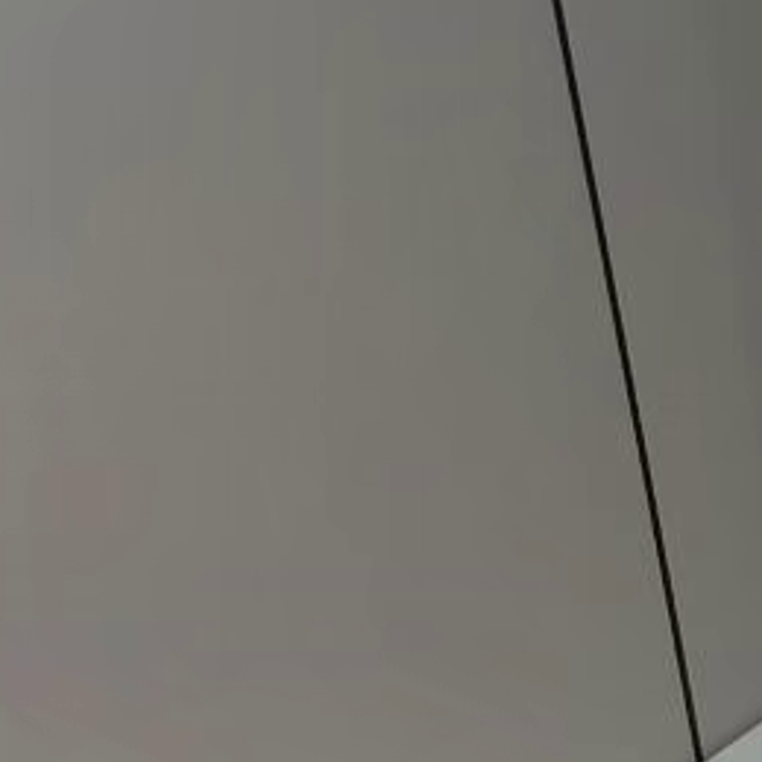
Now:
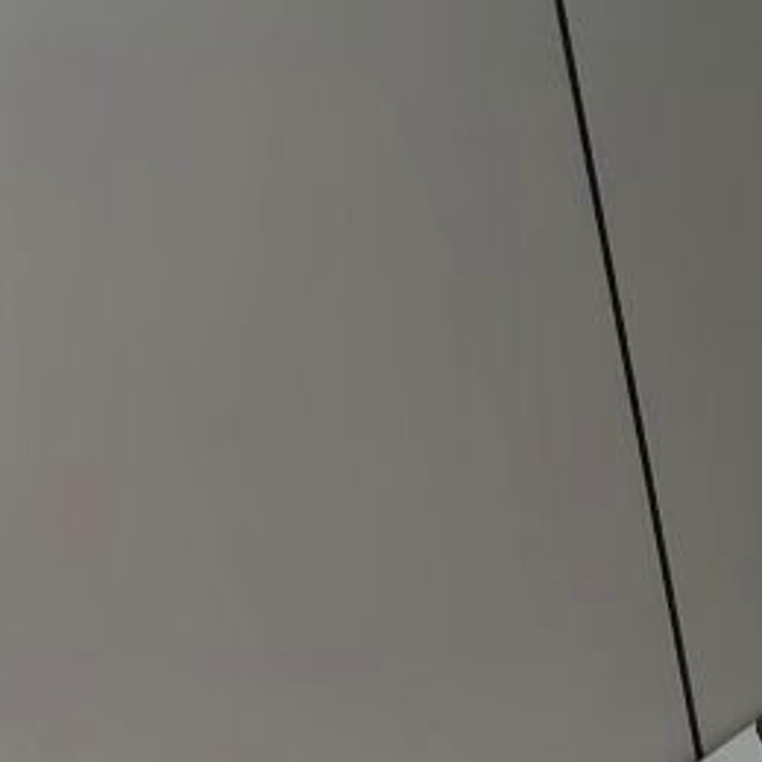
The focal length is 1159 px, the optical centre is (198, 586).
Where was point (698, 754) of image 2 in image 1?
[699, 758]
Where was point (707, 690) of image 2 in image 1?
[707, 694]
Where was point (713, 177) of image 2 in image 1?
[714, 180]
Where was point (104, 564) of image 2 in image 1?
[104, 568]
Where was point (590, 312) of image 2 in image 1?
[590, 315]
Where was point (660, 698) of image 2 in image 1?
[661, 701]
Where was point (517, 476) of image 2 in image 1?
[517, 479]
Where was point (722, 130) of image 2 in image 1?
[722, 133]
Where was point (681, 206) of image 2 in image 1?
[681, 209]
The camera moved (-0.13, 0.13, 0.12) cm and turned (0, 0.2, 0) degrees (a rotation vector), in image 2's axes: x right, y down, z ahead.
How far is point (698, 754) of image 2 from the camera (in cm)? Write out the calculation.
Same point in image 1: (699, 758)
Lens distortion: small
Corrected for the turn = (699, 758) rotated by (0, -0.2, 0) degrees = (694, 758)
Shift in x = 694 - 698 = -4 px, too small to triangulate
Depth ≈ 49.6 cm
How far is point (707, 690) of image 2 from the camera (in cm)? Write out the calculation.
Same point in image 1: (707, 694)
Lens distortion: small
Corrected for the turn = (707, 694) rotated by (0, -0.2, 0) degrees = (702, 694)
Shift in x = 702 - 707 = -5 px, too small to triangulate
Depth ≈ 49.1 cm
